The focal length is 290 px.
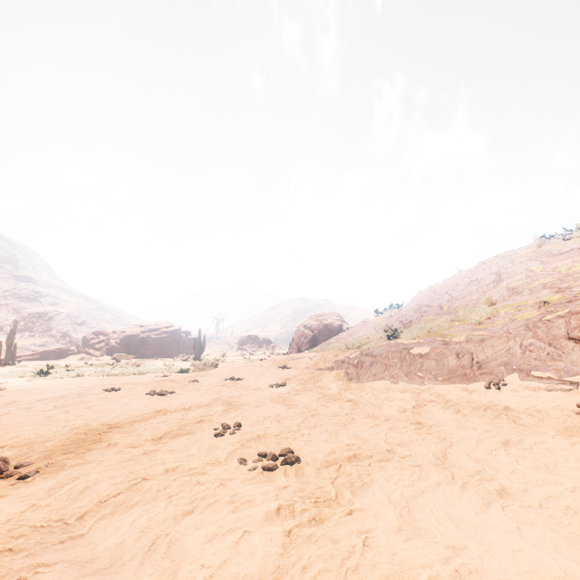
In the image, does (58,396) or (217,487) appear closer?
(217,487)

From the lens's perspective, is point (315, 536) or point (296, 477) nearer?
point (315, 536)

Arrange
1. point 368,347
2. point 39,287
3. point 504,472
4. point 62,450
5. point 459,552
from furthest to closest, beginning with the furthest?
point 39,287, point 368,347, point 62,450, point 504,472, point 459,552

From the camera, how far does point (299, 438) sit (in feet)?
13.1

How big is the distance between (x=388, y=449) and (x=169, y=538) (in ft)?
8.46

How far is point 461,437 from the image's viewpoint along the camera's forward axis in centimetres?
384

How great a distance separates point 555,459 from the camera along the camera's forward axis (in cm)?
308

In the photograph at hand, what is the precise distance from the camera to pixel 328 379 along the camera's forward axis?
31.0 ft

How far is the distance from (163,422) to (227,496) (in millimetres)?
3075

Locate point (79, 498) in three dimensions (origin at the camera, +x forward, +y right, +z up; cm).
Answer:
(252, -183, -181)

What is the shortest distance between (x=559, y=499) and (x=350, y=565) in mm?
1983

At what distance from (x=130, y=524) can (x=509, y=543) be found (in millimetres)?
2553

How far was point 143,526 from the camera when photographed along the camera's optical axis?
2.06m

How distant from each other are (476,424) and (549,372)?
2.63 metres

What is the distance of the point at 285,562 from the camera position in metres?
1.73

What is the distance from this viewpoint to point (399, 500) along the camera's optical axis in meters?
2.36

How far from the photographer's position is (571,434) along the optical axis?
3.59 metres

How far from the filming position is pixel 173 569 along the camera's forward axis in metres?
1.70

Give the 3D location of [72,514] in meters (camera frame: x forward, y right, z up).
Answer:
(2.25, -1.69, -1.74)

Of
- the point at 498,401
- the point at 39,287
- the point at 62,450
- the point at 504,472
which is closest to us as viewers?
the point at 504,472

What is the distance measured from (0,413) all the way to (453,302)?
14.0 metres

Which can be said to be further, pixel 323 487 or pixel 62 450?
pixel 62 450

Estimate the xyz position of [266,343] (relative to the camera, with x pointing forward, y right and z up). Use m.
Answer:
(51.25, -4.08, -9.53)
